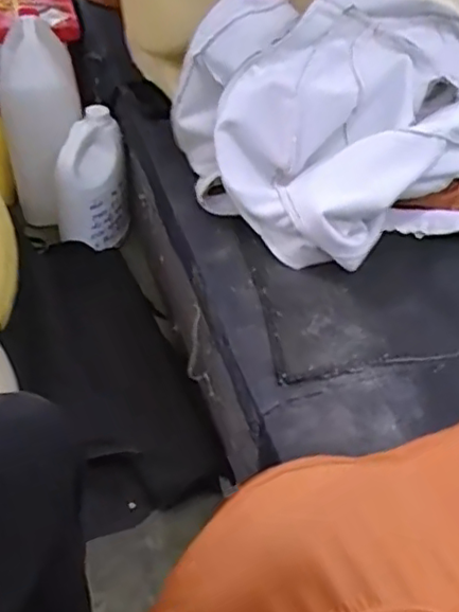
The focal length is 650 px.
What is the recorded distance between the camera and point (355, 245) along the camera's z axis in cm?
90.1

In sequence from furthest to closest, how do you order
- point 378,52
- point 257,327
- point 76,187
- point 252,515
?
point 76,187 > point 378,52 > point 257,327 > point 252,515

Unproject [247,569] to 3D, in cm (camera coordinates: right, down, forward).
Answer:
(1.4, 19.7, 47.8)

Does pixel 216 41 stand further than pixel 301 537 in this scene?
Yes

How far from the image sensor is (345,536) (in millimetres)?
498

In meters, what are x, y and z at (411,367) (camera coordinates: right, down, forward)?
(0.234, 0.080, 0.825)

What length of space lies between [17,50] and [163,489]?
34.35 inches

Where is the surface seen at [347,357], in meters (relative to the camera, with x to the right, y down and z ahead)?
(0.151, 0.066, 0.830)

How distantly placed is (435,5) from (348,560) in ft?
2.686

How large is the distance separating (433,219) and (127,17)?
73.3cm

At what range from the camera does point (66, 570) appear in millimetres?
529

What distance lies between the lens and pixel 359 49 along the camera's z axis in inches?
37.81

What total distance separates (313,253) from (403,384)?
238 mm

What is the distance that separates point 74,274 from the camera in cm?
118.4

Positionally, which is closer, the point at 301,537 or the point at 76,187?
the point at 301,537

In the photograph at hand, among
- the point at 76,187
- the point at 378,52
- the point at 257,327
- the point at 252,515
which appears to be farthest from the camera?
the point at 76,187

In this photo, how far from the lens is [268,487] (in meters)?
0.502

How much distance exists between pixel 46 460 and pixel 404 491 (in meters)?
0.288

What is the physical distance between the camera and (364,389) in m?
0.800

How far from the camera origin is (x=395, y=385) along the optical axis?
31.73 inches

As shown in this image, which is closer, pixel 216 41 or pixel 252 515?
pixel 252 515

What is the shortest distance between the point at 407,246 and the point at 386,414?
12.12 inches

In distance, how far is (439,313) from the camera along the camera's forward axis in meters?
0.908
